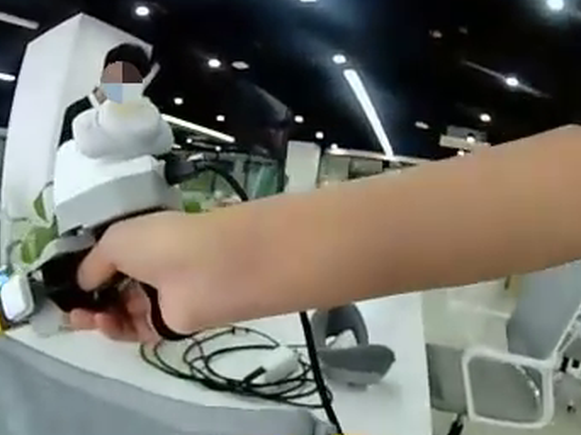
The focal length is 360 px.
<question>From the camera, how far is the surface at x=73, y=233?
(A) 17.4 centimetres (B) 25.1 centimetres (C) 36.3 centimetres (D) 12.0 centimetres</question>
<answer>(A)</answer>
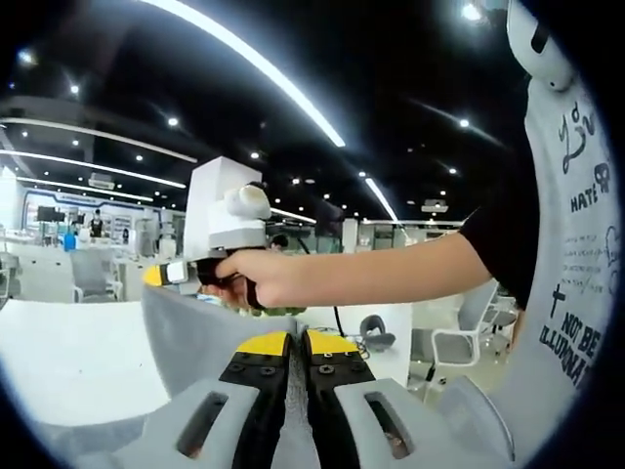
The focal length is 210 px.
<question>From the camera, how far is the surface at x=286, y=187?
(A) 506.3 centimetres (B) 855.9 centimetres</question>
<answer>(A)</answer>
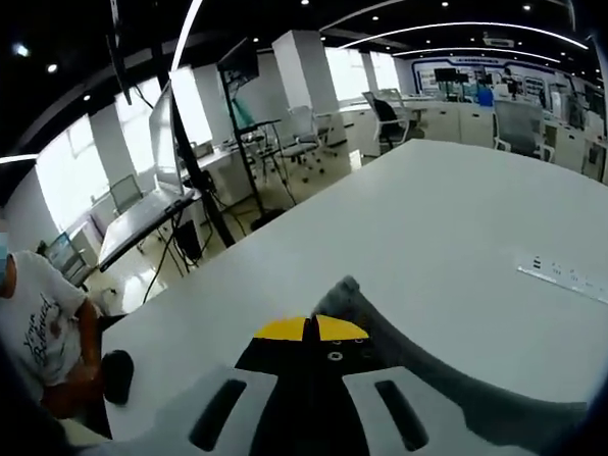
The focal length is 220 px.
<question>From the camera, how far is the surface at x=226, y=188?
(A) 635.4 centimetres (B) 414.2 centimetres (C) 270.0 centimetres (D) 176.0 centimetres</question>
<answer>(C)</answer>
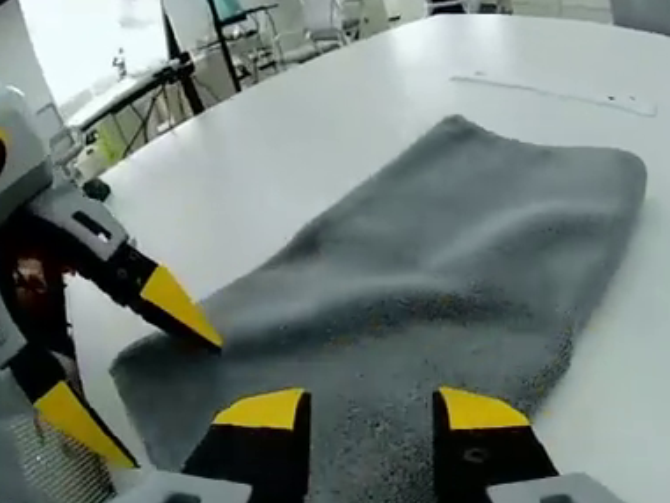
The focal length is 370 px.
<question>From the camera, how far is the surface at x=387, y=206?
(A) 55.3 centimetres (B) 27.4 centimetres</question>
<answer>(B)</answer>
